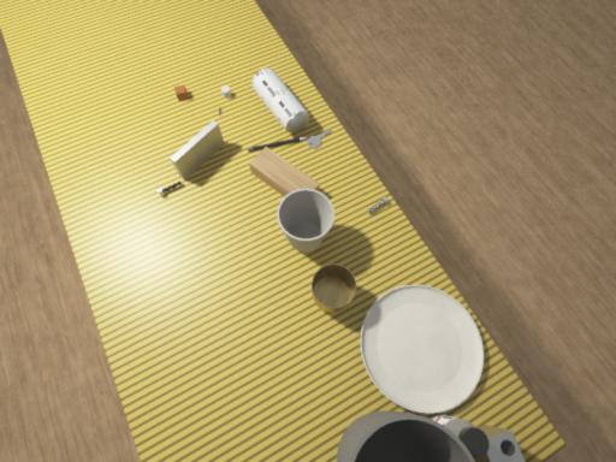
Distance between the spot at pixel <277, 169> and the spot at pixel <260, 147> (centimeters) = 7.7
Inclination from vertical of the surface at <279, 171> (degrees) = 90
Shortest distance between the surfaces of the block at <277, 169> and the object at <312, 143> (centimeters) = 6.8
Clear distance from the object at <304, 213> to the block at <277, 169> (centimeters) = 1.2
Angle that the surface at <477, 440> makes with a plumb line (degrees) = 90
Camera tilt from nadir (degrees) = 23
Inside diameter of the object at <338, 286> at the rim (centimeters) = 6.4
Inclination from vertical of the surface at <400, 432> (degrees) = 89
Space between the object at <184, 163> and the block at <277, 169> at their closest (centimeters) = 8.1
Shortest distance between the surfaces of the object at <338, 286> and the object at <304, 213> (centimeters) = 3.8
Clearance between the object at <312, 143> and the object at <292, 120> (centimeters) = 2.2
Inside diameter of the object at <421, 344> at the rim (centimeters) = 18.3
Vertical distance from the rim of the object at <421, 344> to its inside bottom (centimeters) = 1.2
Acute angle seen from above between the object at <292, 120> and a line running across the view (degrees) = 56
